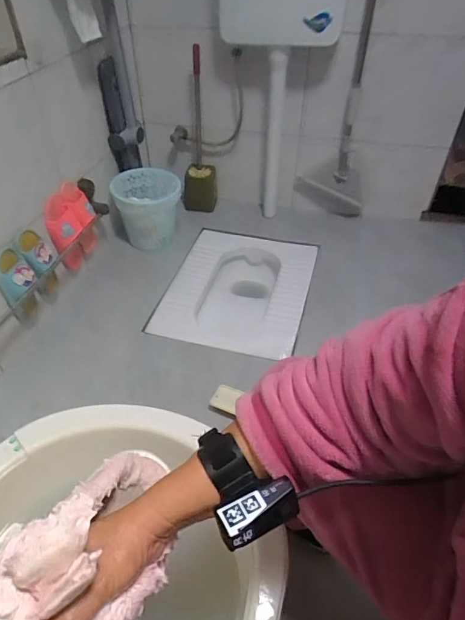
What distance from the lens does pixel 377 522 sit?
438 mm

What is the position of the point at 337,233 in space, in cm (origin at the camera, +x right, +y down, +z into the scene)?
(38.3, -27.6, 158.6)

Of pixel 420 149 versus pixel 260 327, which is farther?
pixel 420 149

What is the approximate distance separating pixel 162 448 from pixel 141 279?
0.820m

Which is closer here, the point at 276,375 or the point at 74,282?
the point at 276,375

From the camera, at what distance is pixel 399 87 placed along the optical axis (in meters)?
1.338

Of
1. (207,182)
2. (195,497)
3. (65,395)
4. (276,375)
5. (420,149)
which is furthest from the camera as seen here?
(207,182)

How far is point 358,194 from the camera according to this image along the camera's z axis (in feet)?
5.115

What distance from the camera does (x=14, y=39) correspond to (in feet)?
3.445

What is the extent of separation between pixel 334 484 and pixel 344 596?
1.874 feet

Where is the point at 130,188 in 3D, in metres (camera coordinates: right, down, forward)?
(-0.355, -0.418, 1.481)

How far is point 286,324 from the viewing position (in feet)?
4.214

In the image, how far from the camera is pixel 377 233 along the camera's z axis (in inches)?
62.85

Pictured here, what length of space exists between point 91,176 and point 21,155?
0.259 m

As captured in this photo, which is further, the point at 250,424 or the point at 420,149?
the point at 420,149

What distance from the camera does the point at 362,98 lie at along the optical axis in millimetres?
1367

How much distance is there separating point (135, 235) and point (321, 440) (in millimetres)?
1210

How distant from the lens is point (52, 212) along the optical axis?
44.72 inches

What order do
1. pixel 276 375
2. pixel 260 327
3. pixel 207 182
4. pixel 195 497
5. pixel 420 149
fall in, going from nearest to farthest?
pixel 195 497 → pixel 276 375 → pixel 260 327 → pixel 420 149 → pixel 207 182

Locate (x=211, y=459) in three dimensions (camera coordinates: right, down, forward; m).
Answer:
(-0.018, 0.131, 0.364)

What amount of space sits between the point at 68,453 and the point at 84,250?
30.76 inches

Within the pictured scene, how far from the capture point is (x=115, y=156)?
142.6cm

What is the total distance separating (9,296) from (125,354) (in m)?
0.320
